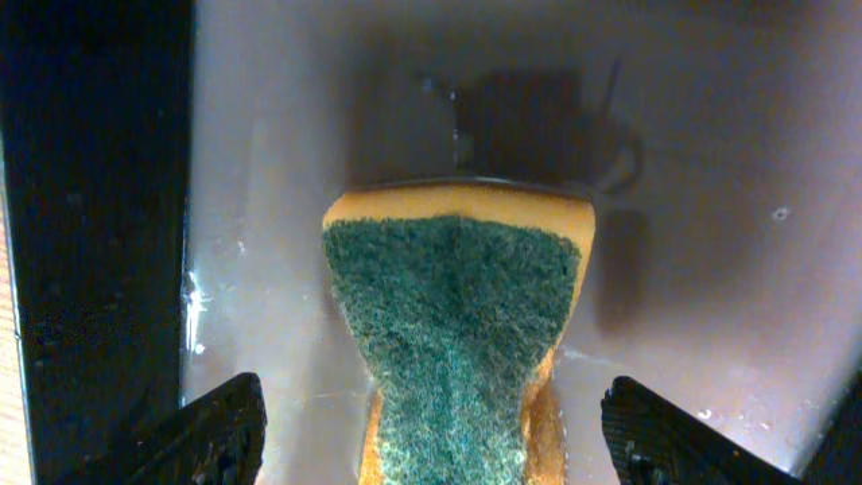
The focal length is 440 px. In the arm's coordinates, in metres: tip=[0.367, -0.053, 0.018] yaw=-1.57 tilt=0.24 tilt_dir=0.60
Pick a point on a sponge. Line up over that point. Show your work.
Sponge: at (459, 257)
Going straight down, the gripper lands at: (430, 397)
Offset right in the image ≈ 0.006 m
Offset up in the image ≈ 0.034 m
Image right, in the arm's axes = (cos(yaw), sin(yaw)) = (cos(-1.57), sin(-1.57)) = (0.001, -1.000)
Image up, in the arm's axes = (-sin(yaw), cos(yaw)) = (1.000, 0.001)
Move = offset right * image right + offset up * image up = 0.006 * (0.001, -1.000) + 0.034 * (1.000, 0.001) = (0.034, -0.006) m
New position = tip + move = (0.367, -0.053) + (0.034, -0.006) = (0.401, -0.059) m
Distance to move = sqrt(0.034^2 + (-0.006)^2) = 0.035 m
Lined up to begin with (within 0.02 m)? 0.035 >= 0.02, so no
